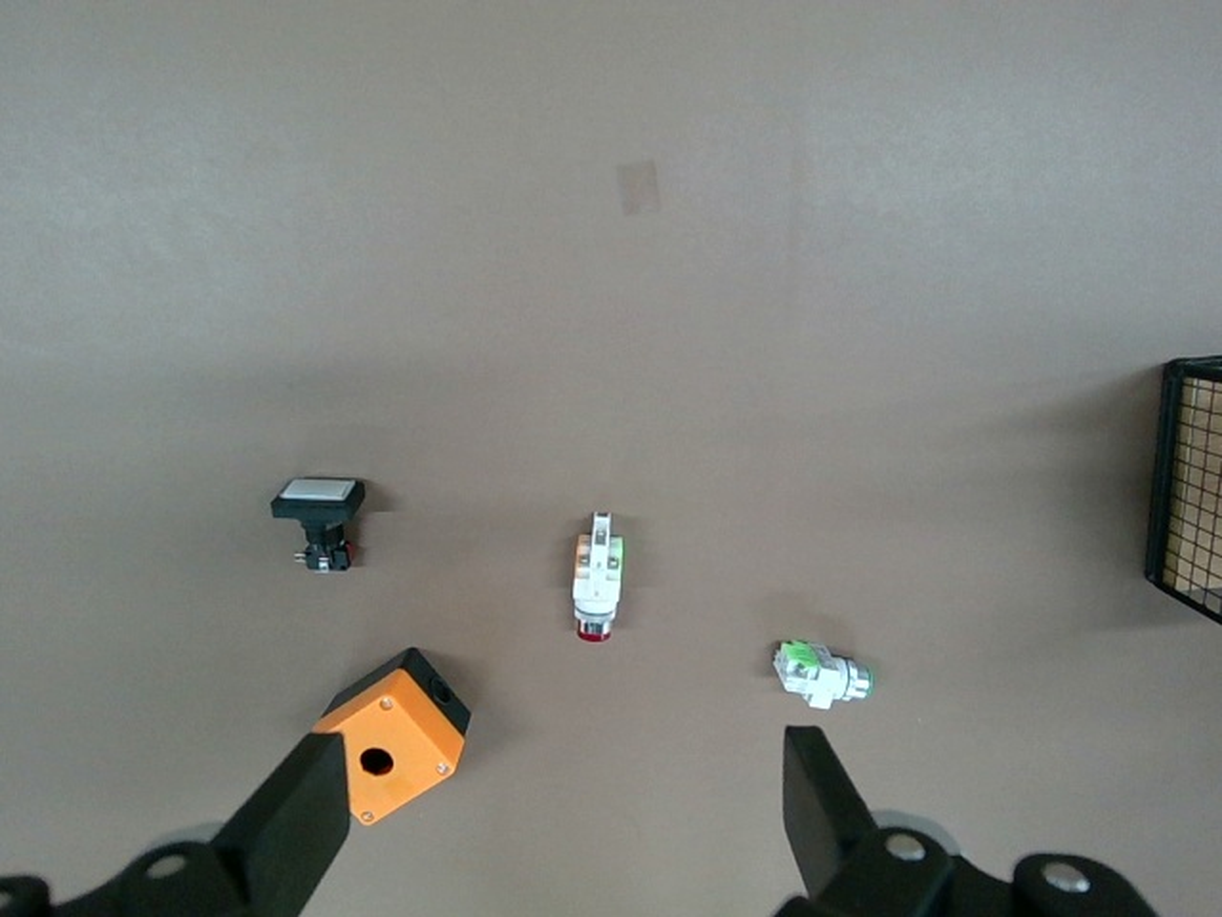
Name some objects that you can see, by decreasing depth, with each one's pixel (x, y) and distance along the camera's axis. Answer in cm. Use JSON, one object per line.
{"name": "white electrical connector", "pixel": [810, 671], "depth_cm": 49.7}
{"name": "white electrical connector", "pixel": [598, 554], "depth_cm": 47.6}
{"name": "orange block", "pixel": [401, 726], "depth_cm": 46.8}
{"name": "black electronic component", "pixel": [321, 505], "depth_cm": 46.2}

